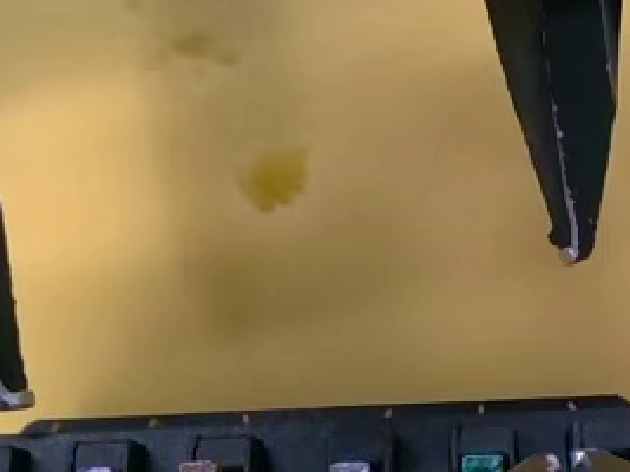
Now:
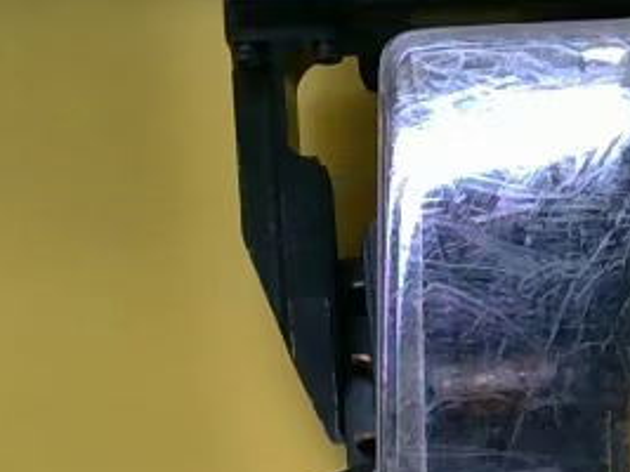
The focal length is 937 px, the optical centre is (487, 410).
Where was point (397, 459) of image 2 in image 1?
moved
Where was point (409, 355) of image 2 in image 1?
moved
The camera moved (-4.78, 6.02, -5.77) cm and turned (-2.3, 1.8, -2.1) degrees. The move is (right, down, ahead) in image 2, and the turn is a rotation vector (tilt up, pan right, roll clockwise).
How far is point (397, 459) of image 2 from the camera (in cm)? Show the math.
Same point in image 1: it moved, so can't triangulate
Depth: about 8.9 cm
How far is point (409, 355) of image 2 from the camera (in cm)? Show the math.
Same point in image 1: it moved, so can't triangulate
Depth: about 9.2 cm
